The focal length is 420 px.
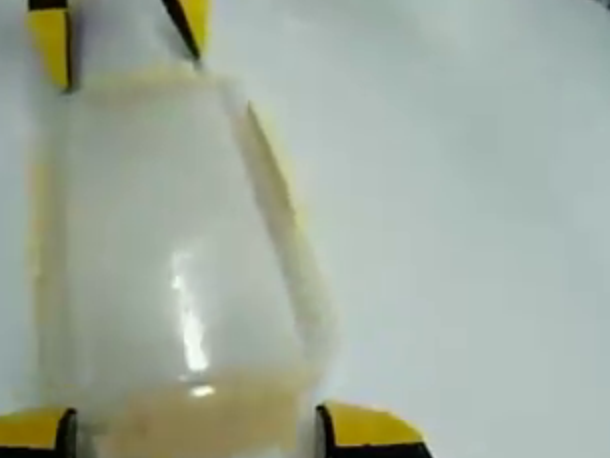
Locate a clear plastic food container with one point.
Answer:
(165, 257)

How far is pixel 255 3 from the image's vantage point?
0.311 meters

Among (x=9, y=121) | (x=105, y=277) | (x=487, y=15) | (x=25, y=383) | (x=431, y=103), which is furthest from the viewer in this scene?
(x=487, y=15)

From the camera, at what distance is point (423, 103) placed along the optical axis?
271mm

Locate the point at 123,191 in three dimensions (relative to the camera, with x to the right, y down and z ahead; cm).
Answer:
(-8.5, -1.8, 18.5)

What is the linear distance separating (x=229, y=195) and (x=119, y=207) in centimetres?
5.2

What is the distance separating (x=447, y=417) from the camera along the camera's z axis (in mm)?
159

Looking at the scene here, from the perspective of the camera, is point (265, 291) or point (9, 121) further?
point (9, 121)

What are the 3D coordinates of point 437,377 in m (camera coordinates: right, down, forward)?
(0.059, 0.062, 0.168)

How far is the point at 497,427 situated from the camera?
160mm

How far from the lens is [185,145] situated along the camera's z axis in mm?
208

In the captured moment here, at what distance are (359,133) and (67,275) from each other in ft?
0.565

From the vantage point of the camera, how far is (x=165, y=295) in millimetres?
162

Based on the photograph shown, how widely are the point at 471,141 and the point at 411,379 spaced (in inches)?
6.42

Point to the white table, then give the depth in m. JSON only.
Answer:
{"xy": [505, 197], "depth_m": 0.238}

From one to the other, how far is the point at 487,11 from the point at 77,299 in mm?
494

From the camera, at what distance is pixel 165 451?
129mm

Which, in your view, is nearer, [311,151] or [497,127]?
[311,151]

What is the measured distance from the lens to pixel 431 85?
0.942 feet
